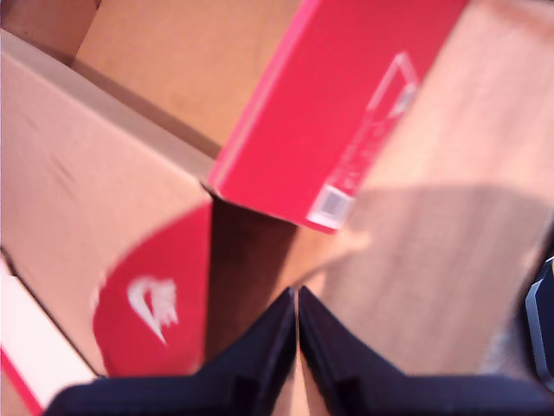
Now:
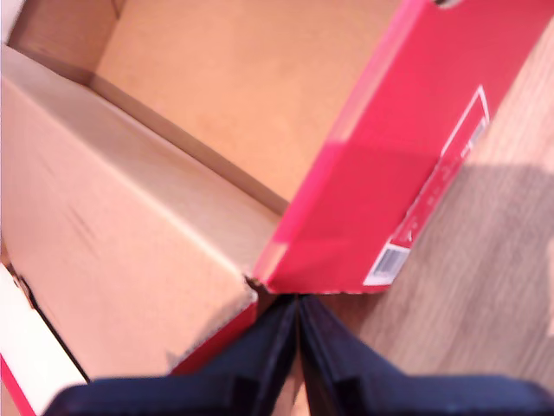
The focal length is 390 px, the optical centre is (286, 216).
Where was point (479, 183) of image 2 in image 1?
[412, 140]
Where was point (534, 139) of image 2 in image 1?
[457, 100]
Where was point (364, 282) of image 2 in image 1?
[310, 218]
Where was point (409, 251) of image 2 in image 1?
[353, 200]
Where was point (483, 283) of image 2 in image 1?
[415, 225]
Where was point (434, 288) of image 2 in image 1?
[375, 232]
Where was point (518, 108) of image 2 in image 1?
[444, 74]
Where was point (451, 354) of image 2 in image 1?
[389, 287]
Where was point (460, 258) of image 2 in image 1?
[397, 205]
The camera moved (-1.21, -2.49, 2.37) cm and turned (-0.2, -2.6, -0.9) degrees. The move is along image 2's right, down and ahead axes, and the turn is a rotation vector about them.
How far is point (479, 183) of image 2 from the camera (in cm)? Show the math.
Same point in image 1: (412, 140)
Lens distortion: small
Corrected for the turn = (412, 140) rotated by (0.2, 2.6, 0.9) degrees = (433, 140)
Shift in x = 433 − 479 = -46 px
Pixels from centre = 433 − 286 = 147 px
Depth = (focal length × move right − pixels from centre × move ahead) / shift = (390 × (-1.21) − 147 × 2.37) / (-46) = (-471.9 − 348.39) / (-46) = -820.29 / (-46) = 17.8 cm
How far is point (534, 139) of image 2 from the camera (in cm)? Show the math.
Same point in image 1: (457, 100)
Lens distortion: small
Corrected for the turn = (457, 100) rotated by (0.2, 2.6, 0.9) degrees = (481, 99)
Shift in x = 481 − 534 = -53 px
Pixels from centre = 481 − 286 = 195 px
Depth = (focal length × move right − pixels from centre × move ahead) / shift = (390 × (-1.21) − 195 × 2.37) / (-53) = (-471.9 − 462.15) / (-53) = -934.05 / (-53) = 17.6 cm
